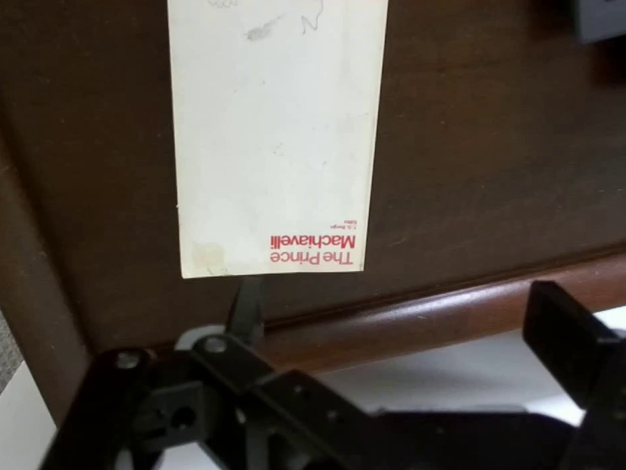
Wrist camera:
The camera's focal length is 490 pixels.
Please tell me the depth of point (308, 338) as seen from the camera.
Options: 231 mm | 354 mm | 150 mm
354 mm
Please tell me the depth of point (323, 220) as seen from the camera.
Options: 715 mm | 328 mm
328 mm
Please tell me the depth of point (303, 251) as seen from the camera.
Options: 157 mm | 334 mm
334 mm
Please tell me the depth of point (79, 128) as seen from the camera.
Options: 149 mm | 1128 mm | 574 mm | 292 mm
292 mm
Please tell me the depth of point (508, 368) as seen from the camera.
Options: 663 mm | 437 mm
437 mm
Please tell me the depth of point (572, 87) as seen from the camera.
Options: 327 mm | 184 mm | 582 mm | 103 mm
327 mm
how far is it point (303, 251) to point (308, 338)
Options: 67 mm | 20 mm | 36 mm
67 mm
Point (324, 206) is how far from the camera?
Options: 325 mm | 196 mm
325 mm
